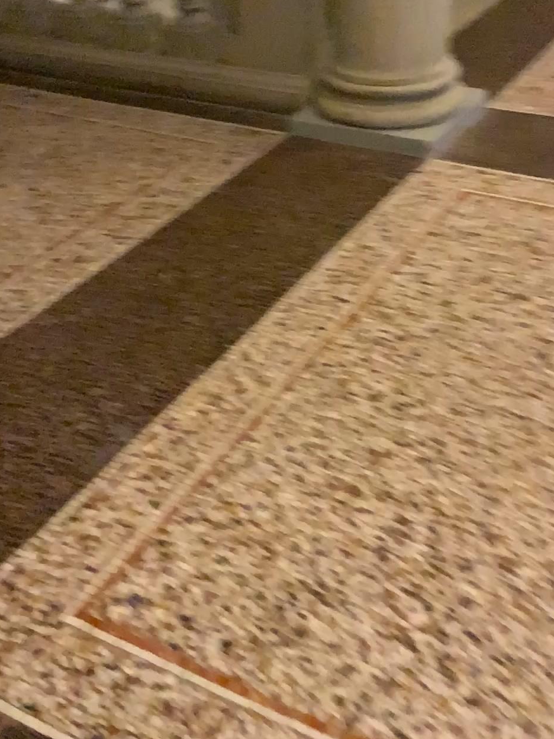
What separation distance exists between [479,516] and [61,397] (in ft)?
3.09

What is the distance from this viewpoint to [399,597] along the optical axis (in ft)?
5.21

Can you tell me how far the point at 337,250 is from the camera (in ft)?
8.44

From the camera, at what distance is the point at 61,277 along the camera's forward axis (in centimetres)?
255

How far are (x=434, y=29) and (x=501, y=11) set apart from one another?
183 cm

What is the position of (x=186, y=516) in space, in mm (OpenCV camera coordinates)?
(-166, 269, 1773)

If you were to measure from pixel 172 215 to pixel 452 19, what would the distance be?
7.09 ft

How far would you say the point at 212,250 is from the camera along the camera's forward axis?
2.62 meters

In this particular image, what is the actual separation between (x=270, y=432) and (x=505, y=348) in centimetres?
60

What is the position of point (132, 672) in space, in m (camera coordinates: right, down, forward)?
(-0.22, 0.46, 1.51)

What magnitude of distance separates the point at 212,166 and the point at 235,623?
1883mm

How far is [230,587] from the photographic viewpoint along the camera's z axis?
5.35 ft

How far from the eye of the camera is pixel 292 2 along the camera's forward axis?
3.20 metres

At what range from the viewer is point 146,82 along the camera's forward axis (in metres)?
3.72

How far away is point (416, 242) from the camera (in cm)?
259

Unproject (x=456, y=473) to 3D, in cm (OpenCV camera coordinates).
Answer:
(35, 20, 183)

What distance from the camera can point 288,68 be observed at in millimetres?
3351

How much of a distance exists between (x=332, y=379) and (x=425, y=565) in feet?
1.86
